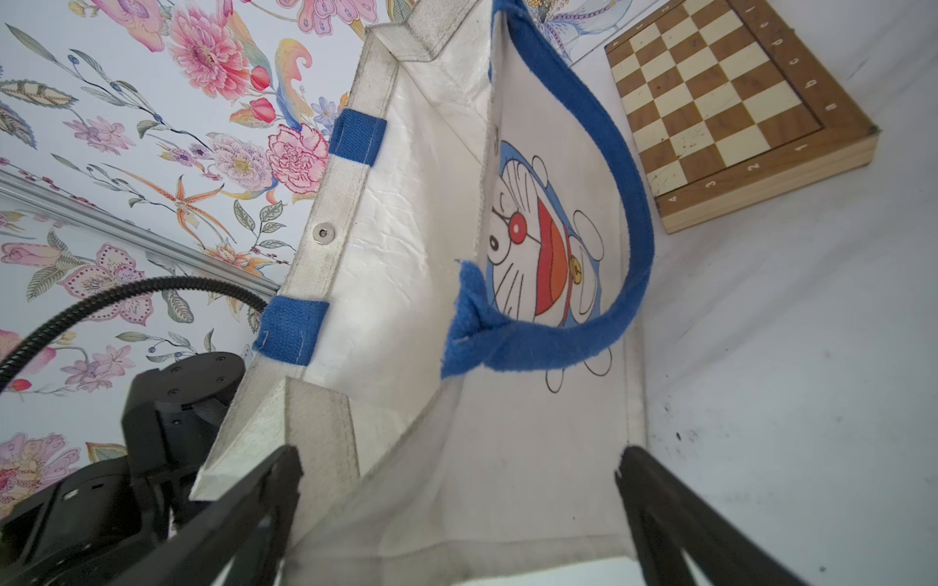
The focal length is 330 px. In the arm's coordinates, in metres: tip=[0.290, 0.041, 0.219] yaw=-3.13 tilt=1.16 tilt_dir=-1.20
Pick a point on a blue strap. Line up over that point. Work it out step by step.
Blue strap: at (630, 203)
Where the gripper would land: (647, 493)
Error right in the picture ~ 0.056 m (measured parallel to the ground, though from here the point appears left of the landing spot)
Error up in the picture ~ 0.140 m
Picture right, in the arm's axes = (cos(yaw), sin(yaw)) = (cos(-3.13), sin(-3.13)) = (-1.000, -0.012)
Picture up, in the arm's axes = (-sin(yaw), cos(yaw)) = (0.012, -1.000)
Move = error right * picture right + error up * picture up = 0.056 * (-1.000, -0.012) + 0.140 * (0.012, -1.000) = (-0.054, -0.141) m
Goal = tip + move = (0.290, 0.041) + (-0.054, -0.141) = (0.236, -0.100) m
Length of the move = sqrt((-0.054)**2 + (-0.141)**2) = 0.151 m
Lined up to begin with (within 0.02 m)? 0.151 >= 0.02, so no
